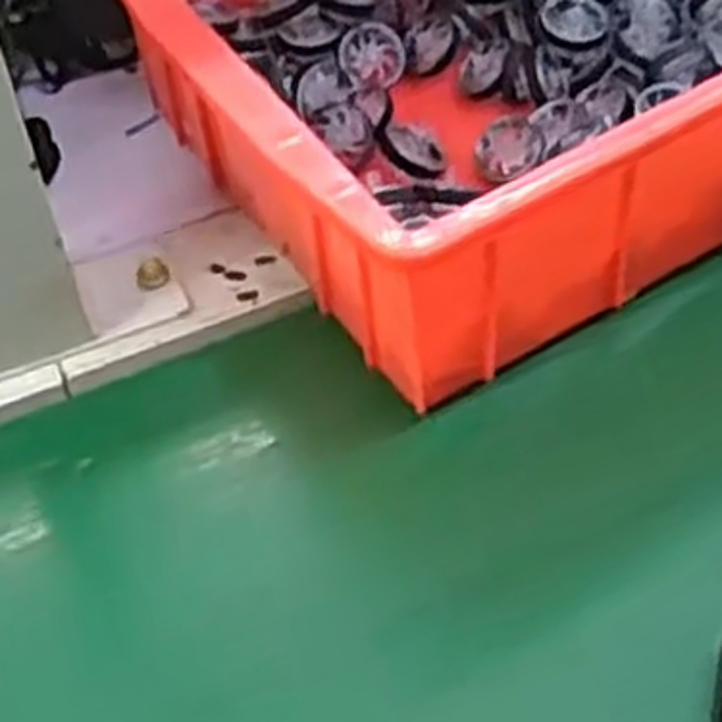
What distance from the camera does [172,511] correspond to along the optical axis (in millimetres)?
424

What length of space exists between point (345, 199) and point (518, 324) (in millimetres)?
79

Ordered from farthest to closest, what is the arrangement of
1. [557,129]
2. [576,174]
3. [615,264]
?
[557,129], [615,264], [576,174]

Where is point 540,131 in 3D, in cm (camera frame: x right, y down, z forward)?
(6.5, -8.3, 47.8)

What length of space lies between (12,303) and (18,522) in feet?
0.221

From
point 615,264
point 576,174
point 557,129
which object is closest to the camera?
point 576,174

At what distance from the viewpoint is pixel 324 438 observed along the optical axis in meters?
0.437

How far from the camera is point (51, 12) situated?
20.73 inches

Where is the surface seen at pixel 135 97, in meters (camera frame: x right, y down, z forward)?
(-0.088, -0.104, 0.527)

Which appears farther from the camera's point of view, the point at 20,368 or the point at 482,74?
the point at 482,74

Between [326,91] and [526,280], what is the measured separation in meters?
0.134

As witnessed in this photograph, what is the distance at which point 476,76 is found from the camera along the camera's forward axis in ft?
1.658

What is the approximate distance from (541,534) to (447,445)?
4.2cm

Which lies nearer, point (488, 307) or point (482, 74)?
point (488, 307)

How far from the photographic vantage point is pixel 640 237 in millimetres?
423

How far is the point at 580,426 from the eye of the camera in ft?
1.438

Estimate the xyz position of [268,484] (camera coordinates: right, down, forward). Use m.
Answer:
(-0.029, 0.039, 0.431)

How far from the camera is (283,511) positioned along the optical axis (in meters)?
0.428

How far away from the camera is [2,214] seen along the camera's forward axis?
1.281 ft

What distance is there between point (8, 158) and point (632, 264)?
0.196m

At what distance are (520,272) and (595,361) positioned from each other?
2.47 inches

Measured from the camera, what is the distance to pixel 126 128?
517 millimetres

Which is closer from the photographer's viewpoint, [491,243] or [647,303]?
[491,243]
